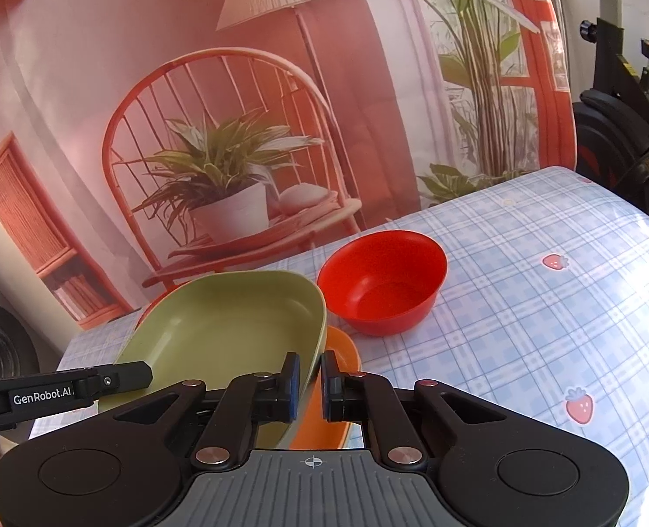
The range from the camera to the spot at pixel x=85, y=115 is 39.5 centimeters.
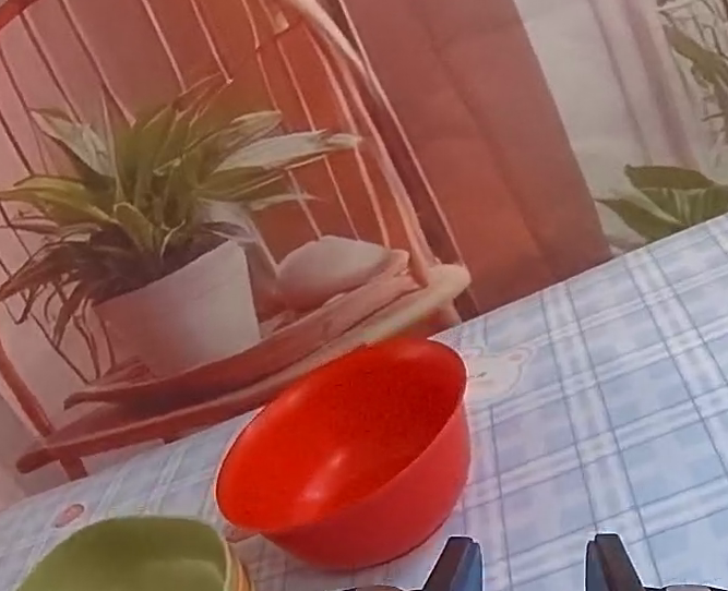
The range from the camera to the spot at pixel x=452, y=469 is 30.2 centimeters.
